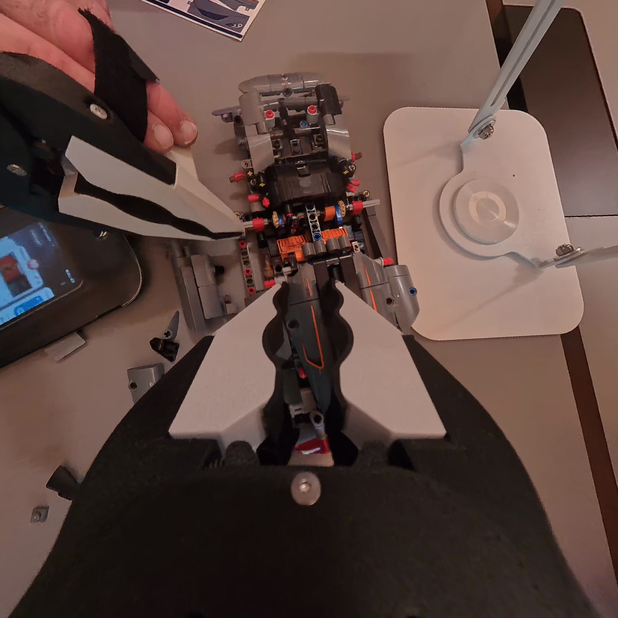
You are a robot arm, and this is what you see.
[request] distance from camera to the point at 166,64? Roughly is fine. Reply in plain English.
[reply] That's 0.24 m.
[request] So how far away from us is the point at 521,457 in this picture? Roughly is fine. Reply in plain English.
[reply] Estimated at 0.21 m.
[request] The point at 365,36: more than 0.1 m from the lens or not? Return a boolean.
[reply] True
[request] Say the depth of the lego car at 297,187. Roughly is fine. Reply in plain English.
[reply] It's 0.19 m away.
